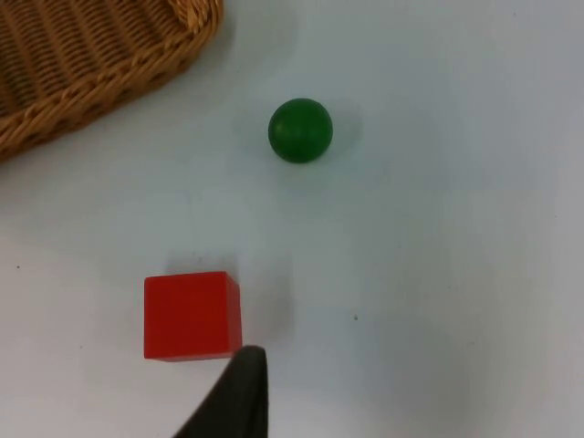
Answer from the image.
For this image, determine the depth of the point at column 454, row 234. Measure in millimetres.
~369 millimetres

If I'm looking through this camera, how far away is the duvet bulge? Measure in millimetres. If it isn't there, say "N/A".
N/A

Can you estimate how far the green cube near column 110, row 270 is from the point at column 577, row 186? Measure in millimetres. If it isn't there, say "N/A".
N/A

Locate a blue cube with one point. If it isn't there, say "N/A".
N/A

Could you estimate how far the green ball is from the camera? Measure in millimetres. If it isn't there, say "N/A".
~359 millimetres

